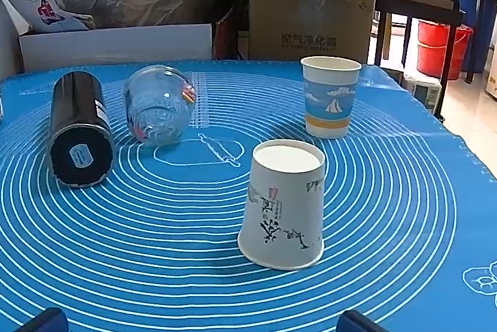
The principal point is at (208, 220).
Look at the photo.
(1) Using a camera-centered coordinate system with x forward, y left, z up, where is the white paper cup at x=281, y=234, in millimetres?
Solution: (314, -54, -19)
